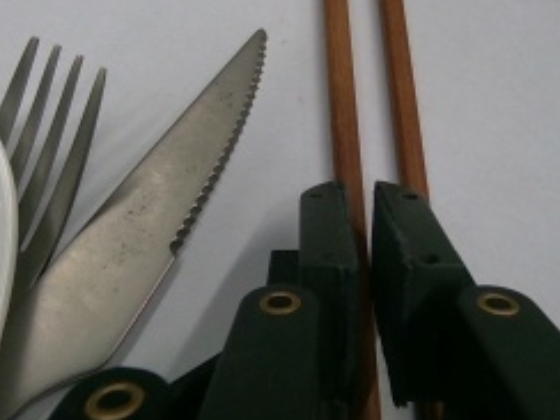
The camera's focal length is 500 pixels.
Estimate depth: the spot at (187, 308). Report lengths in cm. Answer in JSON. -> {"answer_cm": 10.4}
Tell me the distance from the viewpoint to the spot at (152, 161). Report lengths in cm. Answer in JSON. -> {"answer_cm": 11.8}
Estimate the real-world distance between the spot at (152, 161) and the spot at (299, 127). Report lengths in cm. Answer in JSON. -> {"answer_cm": 3.7}
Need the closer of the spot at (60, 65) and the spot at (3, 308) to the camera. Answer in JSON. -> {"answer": "spot at (3, 308)"}
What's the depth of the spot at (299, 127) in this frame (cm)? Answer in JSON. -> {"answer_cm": 12.7}
